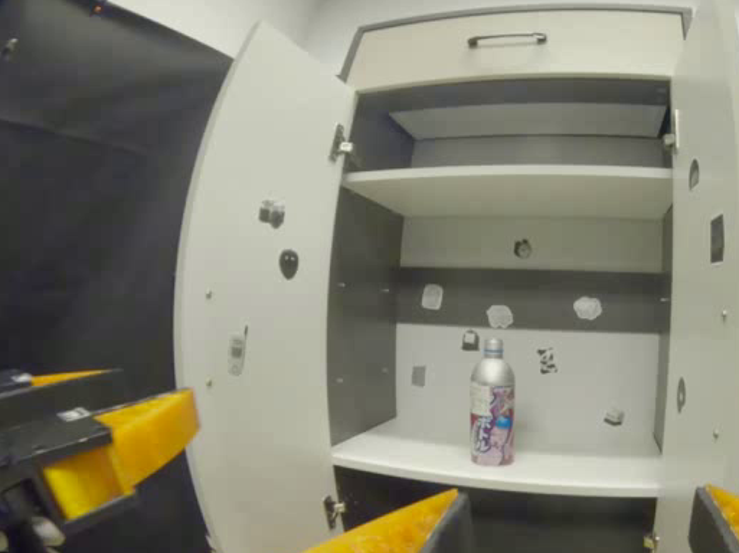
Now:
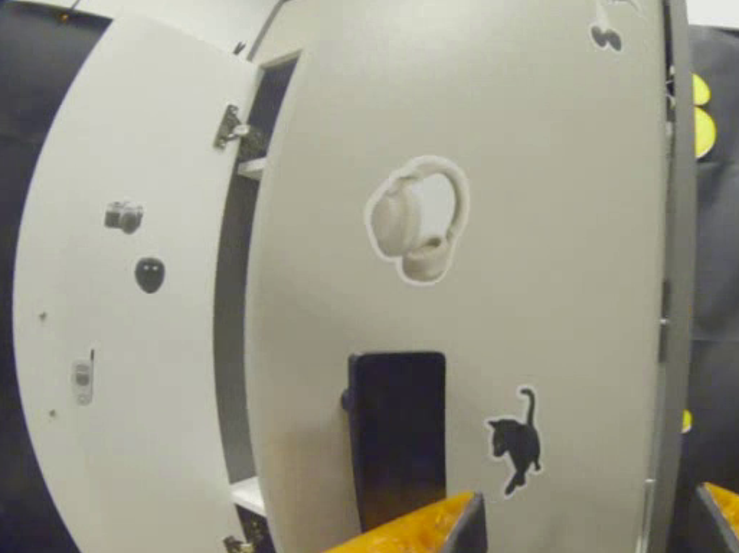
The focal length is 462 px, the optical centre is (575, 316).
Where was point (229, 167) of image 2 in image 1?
[338, 178]
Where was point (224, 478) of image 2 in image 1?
[327, 443]
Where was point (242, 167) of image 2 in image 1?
[347, 178]
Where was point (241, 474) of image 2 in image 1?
[343, 437]
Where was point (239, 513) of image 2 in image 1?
[338, 473]
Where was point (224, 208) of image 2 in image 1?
[335, 211]
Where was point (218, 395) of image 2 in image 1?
[325, 368]
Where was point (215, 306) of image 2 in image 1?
[327, 293]
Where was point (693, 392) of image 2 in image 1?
hidden
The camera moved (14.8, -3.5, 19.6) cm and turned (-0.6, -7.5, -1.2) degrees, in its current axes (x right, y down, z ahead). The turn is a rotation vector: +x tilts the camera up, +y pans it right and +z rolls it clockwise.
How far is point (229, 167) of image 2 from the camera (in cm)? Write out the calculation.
In image 1: (338, 178)
Lens distortion: too large to triangulate
Depth ≈ 39.2 cm
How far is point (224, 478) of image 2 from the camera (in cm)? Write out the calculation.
In image 1: (327, 443)
Lens distortion: too large to triangulate
Depth ≈ 40.0 cm
